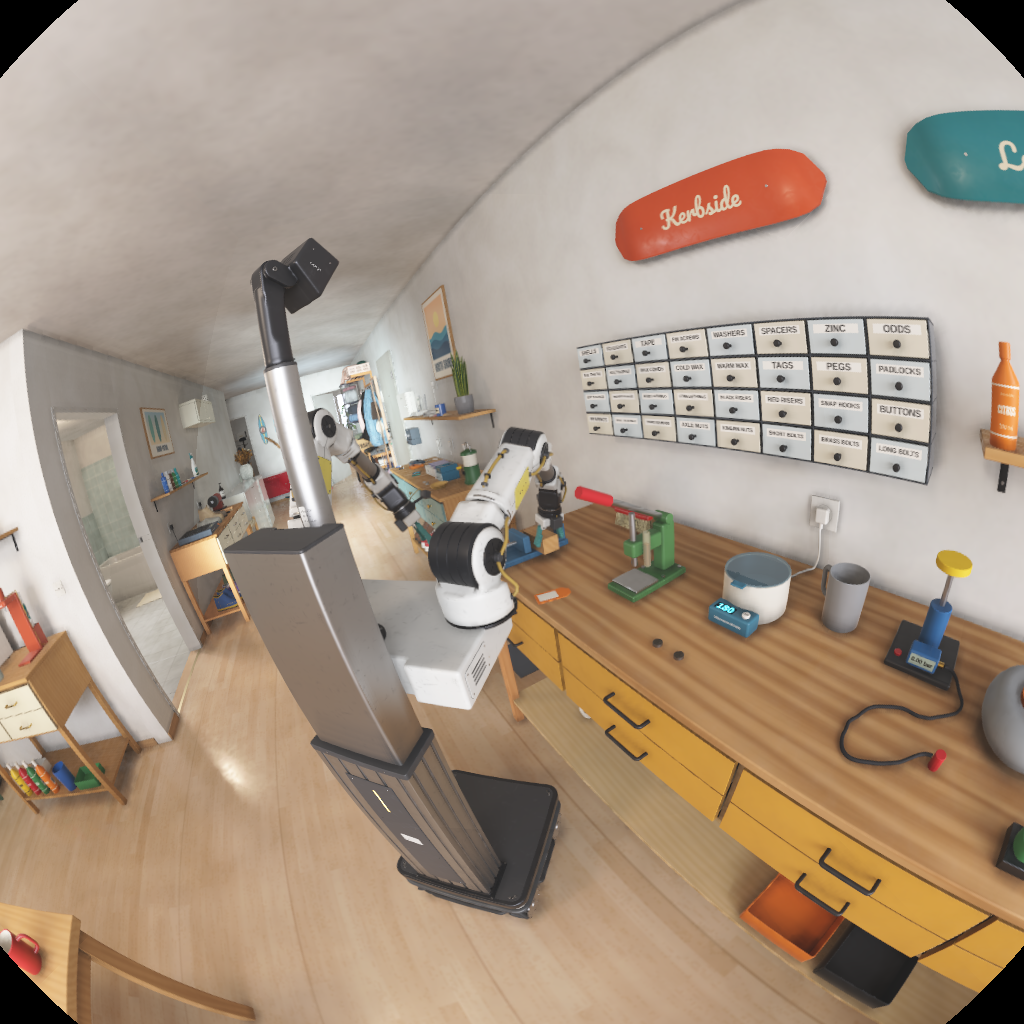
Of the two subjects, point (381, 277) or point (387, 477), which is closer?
point (387, 477)

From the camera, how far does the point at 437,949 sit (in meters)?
0.70

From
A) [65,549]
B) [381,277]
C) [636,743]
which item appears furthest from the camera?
[381,277]

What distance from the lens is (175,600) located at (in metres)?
2.39

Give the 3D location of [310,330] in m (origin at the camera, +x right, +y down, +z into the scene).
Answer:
(-2.231, -2.010, 3.789)

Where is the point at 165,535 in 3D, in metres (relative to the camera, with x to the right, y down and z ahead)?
(-2.887, 0.196, 2.499)

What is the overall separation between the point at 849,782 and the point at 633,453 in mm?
1246

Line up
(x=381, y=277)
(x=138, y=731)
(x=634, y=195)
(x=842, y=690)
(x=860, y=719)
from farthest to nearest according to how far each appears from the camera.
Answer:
(x=381, y=277) → (x=138, y=731) → (x=634, y=195) → (x=842, y=690) → (x=860, y=719)

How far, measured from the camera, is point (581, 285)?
4.435 feet

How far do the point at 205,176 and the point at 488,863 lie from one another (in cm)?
231.3

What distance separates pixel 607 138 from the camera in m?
0.92

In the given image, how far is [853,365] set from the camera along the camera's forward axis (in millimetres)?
535

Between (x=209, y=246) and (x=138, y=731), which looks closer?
(x=209, y=246)

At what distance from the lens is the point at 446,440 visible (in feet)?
10.90

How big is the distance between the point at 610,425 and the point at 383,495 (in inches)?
28.73

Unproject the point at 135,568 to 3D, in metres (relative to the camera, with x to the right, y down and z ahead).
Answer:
(-5.152, 0.773, 3.798)

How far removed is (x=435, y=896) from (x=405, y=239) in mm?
3188

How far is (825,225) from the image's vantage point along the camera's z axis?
0.55 metres

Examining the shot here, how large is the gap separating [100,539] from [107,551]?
0.23 metres

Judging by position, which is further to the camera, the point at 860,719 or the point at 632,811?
the point at 632,811

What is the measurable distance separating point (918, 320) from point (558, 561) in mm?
1106

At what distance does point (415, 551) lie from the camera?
148.88 inches

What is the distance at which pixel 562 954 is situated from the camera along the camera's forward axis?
0.66m
